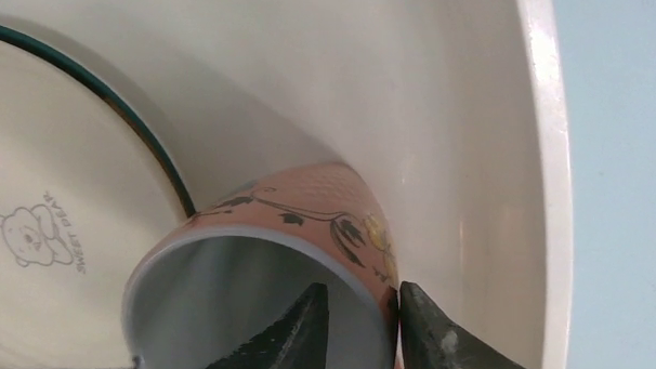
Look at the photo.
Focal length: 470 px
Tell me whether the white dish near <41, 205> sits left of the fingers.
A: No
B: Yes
B
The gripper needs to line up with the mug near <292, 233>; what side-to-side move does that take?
Left: 1.8 centimetres.
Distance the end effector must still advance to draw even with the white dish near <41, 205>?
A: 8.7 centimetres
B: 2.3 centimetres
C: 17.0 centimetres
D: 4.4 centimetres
A
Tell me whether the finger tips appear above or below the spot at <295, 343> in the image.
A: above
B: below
A
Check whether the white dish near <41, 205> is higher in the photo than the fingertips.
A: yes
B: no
A
